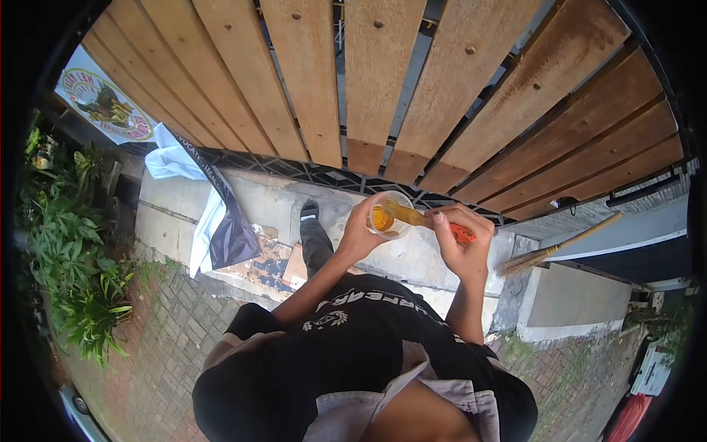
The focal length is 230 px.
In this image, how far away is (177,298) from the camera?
1.387 m

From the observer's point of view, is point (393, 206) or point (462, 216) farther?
point (393, 206)

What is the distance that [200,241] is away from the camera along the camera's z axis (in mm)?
1341

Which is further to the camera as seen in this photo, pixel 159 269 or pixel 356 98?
pixel 159 269

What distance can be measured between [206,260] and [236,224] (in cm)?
39.6

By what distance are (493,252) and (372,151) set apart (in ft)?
3.867

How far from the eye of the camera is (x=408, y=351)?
20.4 centimetres

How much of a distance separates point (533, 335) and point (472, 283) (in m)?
2.045

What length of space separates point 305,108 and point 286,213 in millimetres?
894

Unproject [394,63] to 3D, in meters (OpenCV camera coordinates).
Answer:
(0.073, -0.335, 0.375)

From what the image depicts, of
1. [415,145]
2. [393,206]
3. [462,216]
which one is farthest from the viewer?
[415,145]

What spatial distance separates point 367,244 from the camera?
0.420 meters

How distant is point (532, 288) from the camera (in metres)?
1.445

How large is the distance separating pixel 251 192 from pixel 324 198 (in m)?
0.519

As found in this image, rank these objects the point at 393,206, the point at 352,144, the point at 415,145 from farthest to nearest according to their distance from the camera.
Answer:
the point at 352,144, the point at 415,145, the point at 393,206

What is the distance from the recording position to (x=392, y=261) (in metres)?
1.420

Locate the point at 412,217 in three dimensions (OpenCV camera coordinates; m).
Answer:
(0.077, -0.012, 0.323)

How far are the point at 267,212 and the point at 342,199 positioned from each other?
506 millimetres

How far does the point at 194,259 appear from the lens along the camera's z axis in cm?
134.0

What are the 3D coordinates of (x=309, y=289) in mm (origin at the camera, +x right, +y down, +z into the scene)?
(-89, 113, 388)

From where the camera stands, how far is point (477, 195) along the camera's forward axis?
3.102 ft

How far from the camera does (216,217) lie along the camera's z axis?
1.368 metres
